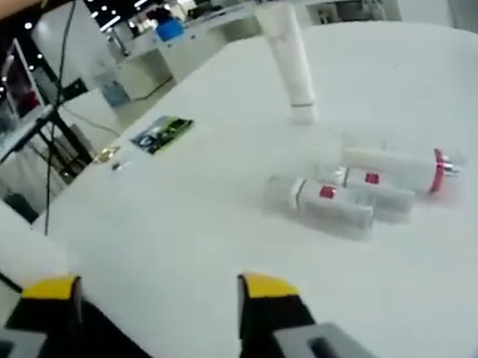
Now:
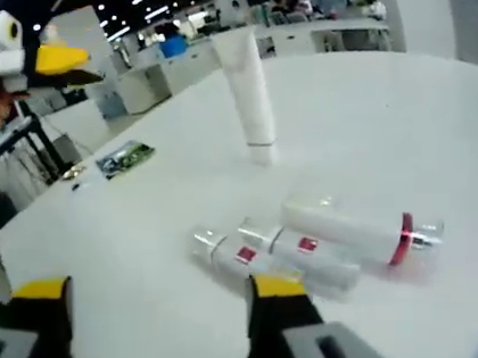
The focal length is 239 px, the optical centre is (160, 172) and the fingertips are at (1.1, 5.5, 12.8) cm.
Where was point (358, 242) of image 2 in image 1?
[406, 174]
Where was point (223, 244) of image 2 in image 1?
[305, 187]
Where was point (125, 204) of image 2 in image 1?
[179, 172]
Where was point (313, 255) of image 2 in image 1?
[377, 186]
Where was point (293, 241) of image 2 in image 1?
[360, 177]
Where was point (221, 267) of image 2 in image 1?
[308, 206]
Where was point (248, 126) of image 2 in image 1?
[291, 89]
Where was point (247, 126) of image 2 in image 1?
[290, 89]
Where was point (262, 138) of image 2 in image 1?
[304, 98]
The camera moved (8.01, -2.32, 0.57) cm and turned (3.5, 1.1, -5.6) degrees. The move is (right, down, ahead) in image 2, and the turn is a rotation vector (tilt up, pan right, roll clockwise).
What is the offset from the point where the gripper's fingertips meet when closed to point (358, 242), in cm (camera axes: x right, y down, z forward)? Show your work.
Match in image 1: (406, 174)
Lens distortion: too large to triangulate
Estimated depth ≈ 12.8 cm
Right of the camera ≈ 15.0 cm
Down from the camera ≈ 5.3 cm
From the fingertips = (right, down, depth) - fingertips = (15.0, 5.3, 12.8) - (1.1, 5.5, 12.8) = (13.9, -0.2, 0.0) cm
Between the fingers? no
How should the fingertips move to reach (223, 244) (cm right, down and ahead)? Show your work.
Match in image 1: (305, 187)
Lens distortion: too large to triangulate
Estimated depth ≈ 20.0 cm
Right of the camera ≈ 5.6 cm
Down from the camera ≈ 6.4 cm
From the fingertips = (right, down, depth) - fingertips = (5.6, 6.4, 20.0) - (1.1, 5.5, 12.8) = (4.5, 0.9, 7.2) cm
Between the fingers? no
